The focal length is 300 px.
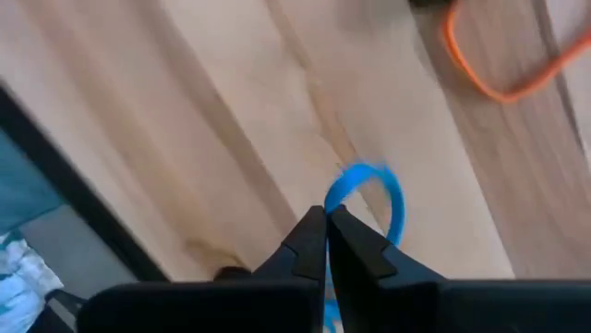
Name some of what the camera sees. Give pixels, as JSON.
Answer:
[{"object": "blue rubber band", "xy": [377, 190]}]

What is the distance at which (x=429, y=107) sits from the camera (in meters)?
0.128

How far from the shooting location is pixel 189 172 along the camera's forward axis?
153mm

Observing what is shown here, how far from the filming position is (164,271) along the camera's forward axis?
181 millimetres

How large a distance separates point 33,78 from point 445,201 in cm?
20.7

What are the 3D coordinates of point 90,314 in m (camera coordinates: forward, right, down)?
(0.034, -0.024, 0.017)

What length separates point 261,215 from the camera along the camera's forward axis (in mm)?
158

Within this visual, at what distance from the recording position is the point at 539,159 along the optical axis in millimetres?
131

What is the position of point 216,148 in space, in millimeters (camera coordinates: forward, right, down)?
(146, -41, -9)

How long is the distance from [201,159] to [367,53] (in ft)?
0.301

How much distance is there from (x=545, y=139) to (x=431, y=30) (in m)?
0.069

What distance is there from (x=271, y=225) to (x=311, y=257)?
9.6cm

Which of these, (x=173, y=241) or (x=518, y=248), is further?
(x=173, y=241)

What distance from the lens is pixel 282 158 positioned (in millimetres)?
145

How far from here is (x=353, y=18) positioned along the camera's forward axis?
118mm

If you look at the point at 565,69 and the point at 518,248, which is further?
the point at 518,248

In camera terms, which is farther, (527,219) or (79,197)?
(79,197)

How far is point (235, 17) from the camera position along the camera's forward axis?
0.123 meters
